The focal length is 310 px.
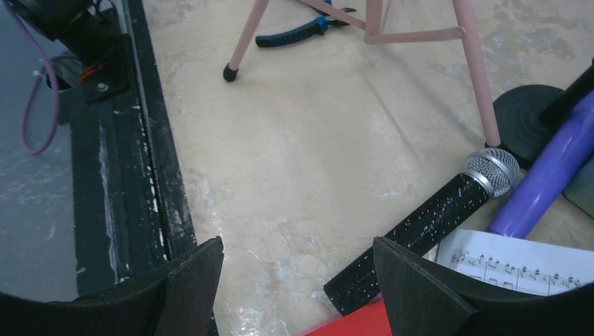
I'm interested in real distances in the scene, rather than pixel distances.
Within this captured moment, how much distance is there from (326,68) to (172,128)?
236 millimetres

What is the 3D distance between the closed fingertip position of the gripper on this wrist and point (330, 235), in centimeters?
20.1

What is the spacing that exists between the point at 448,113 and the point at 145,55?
0.478 meters

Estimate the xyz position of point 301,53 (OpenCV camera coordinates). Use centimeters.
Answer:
(-0.1, -17.5, 44.9)

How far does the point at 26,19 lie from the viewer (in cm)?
39.1

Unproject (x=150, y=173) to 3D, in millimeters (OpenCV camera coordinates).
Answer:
(-205, 3, 408)

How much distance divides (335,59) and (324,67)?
21 millimetres

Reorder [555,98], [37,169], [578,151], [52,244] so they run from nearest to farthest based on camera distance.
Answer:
[578,151] → [555,98] → [52,244] → [37,169]

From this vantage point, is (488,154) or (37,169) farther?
(37,169)

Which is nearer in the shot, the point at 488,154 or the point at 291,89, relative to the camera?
the point at 488,154

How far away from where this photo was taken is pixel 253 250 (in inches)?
13.73

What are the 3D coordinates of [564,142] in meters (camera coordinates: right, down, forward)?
(0.257, -0.029, 0.294)

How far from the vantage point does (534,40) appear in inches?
15.57

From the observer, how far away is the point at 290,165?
382mm

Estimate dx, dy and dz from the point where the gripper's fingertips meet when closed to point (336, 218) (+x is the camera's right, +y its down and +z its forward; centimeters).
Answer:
(4.1, 1.7, 20.2)

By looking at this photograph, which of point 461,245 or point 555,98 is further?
point 555,98

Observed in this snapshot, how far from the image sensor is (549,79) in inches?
14.61

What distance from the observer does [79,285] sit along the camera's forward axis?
1.170 feet

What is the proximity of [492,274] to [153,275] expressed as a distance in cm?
28.9

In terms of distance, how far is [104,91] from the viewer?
46.8 cm

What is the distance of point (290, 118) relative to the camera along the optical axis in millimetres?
409

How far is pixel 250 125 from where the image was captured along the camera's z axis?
41.5 centimetres

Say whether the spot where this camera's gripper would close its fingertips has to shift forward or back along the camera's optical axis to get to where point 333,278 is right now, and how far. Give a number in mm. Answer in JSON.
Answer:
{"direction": "forward", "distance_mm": 159}

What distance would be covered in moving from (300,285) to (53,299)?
29.6 centimetres

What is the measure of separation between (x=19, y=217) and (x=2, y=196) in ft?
0.170

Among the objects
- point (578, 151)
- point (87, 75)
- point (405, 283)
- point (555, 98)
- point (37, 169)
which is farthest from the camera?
point (87, 75)

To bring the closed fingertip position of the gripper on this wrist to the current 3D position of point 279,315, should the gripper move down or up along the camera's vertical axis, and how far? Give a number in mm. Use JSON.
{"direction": "down", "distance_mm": 115}
